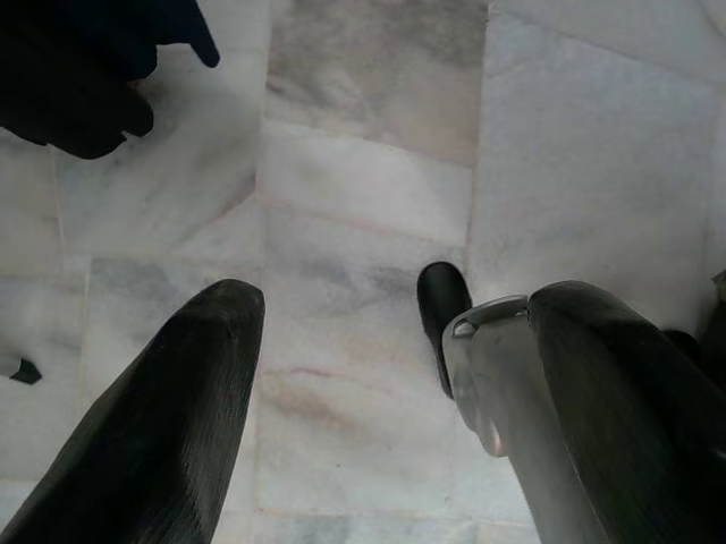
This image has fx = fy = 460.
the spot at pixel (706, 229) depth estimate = 24.9 inches.
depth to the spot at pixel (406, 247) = 25.3 inches.
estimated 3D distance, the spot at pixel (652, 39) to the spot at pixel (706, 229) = 10.8 inches.
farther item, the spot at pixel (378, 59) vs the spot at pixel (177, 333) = The spot at pixel (378, 59).
